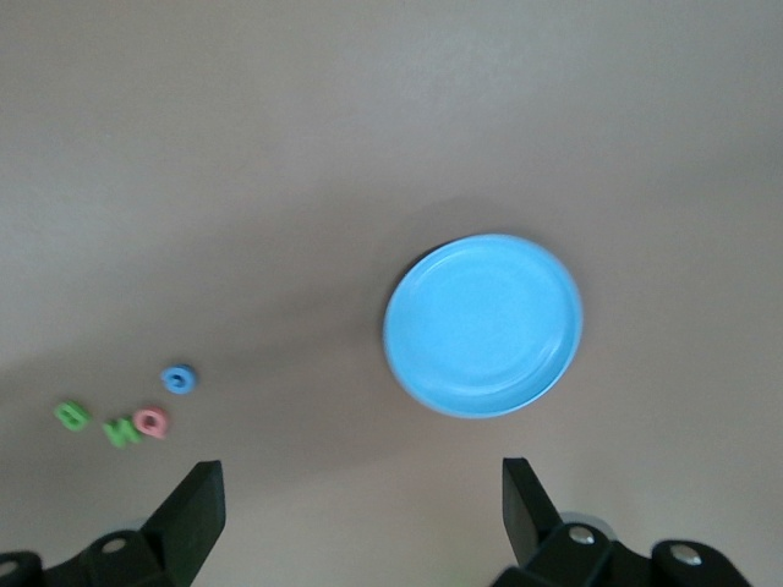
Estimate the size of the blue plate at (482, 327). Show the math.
True size ≈ 19.9 cm
Edges: (384, 326), (581, 326)
Size in the image = 581 - 384 = 197 px
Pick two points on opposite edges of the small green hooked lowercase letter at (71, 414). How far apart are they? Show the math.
True size ≈ 3.4 cm
Edges: (61, 404), (83, 426)
Size in the image = sqrt((83 - 61)^2 + (426 - 404)^2) = 31 px
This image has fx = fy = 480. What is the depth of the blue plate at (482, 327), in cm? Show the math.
Depth = focal length * true size / size in the image = 480 * 19.9 / 197 = 48.5 cm
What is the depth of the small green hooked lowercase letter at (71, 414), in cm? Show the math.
Depth = focal length * true size / size in the image = 480 * 3.4 / 31 = 52.6 cm
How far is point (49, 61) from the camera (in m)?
0.420
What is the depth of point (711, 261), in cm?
48.4
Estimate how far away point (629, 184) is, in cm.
46.0
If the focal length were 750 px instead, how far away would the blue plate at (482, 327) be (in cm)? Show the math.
Depth = focal length * true size / size in the image = 750 * 19.9 / 197 = 75.8 cm
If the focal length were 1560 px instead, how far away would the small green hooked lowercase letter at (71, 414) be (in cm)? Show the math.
Depth = focal length * true size / size in the image = 1560 * 3.4 / 31 = 171.1 cm
